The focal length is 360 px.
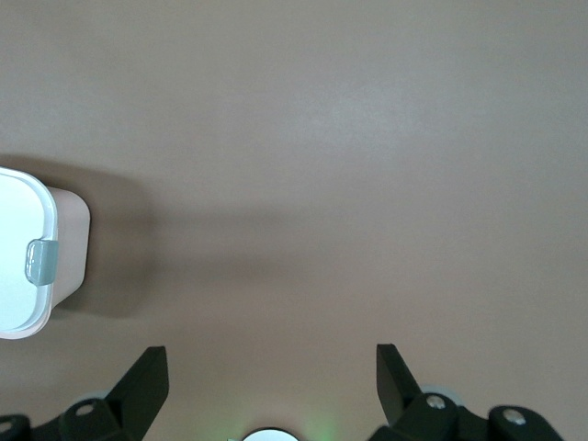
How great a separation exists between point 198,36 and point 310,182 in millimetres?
306

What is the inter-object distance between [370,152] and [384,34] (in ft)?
0.62

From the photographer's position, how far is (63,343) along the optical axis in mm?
690

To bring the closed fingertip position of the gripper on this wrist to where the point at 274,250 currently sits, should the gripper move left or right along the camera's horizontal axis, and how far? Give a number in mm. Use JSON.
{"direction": "left", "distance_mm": 29}

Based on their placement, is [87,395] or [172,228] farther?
[87,395]

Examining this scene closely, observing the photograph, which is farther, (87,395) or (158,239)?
(87,395)

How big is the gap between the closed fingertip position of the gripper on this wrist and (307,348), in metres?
0.55

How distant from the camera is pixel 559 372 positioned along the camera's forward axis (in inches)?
26.69

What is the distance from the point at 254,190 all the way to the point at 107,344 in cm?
42.1

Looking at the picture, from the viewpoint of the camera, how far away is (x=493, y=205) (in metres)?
0.62

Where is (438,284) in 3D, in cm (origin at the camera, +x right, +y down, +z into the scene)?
(26.3, 11.5, 65.4)

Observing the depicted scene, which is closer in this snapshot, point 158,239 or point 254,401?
point 158,239

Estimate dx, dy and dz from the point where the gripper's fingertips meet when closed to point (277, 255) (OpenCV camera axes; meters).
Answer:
(-0.024, 0.002, 0.486)

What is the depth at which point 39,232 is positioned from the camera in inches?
19.52

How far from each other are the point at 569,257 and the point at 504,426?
70.1 cm

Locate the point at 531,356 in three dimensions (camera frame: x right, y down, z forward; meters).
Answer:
(0.451, 0.257, 0.674)

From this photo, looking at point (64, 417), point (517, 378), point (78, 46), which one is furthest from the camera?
point (517, 378)

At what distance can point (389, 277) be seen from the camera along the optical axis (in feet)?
2.14

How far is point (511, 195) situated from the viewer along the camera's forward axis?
62.1cm

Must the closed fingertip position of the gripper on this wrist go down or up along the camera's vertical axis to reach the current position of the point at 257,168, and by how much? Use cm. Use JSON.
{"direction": "up", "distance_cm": 15.3}

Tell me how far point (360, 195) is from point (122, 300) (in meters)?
0.49

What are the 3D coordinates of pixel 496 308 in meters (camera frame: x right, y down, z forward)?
(0.374, 0.161, 0.659)

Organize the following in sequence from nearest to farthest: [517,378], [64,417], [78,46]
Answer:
[64,417] → [78,46] → [517,378]

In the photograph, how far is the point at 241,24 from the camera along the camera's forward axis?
22.86 inches

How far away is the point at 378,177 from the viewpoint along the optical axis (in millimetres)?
620

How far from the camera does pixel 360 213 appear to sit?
0.63 metres

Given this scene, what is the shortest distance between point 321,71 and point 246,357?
1.779 ft
